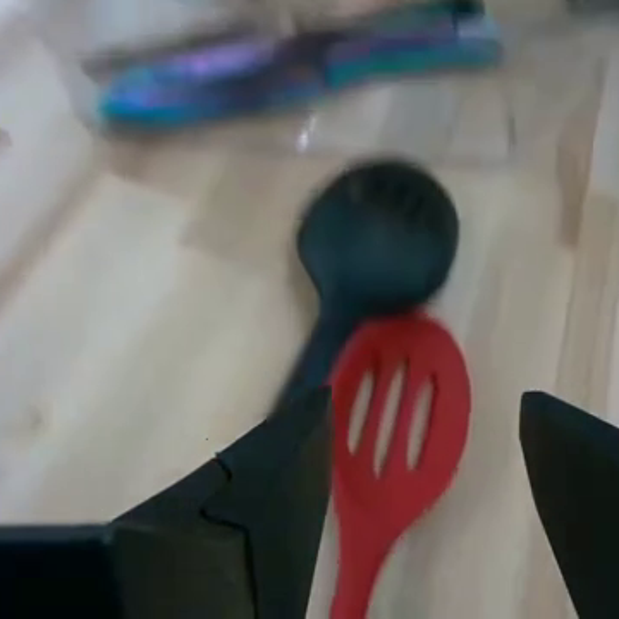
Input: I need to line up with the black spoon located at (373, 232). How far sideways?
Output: Left: 1.2 centimeters
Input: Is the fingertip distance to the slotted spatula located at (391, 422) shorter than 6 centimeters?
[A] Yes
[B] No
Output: [B]
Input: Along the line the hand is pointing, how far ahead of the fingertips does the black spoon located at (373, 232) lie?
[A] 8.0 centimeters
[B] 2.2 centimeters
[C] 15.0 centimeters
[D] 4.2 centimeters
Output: [C]
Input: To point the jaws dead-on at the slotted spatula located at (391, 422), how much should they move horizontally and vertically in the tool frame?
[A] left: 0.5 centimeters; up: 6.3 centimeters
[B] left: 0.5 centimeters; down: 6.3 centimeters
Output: [B]
